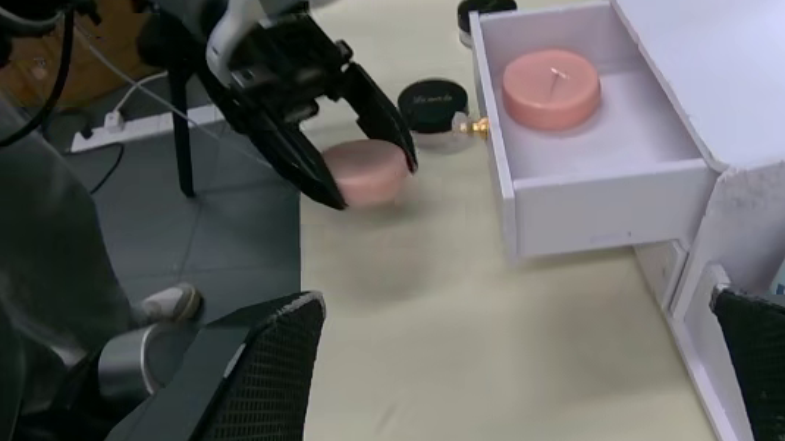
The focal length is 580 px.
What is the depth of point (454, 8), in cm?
53.0
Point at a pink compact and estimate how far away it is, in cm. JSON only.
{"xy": [550, 84], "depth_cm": 31.0}
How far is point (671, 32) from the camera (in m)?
0.284
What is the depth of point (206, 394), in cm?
6.2
